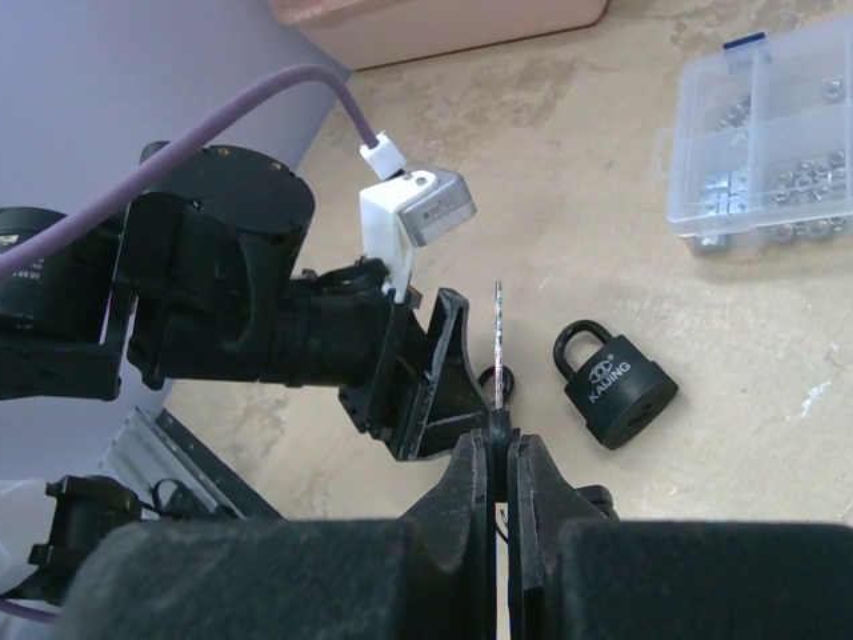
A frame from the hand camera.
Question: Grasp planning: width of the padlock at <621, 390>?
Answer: Close to 50 millimetres.

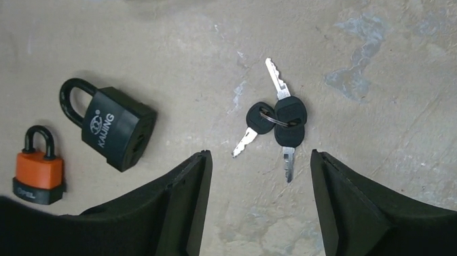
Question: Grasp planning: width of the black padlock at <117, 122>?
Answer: Close to 52 millimetres.

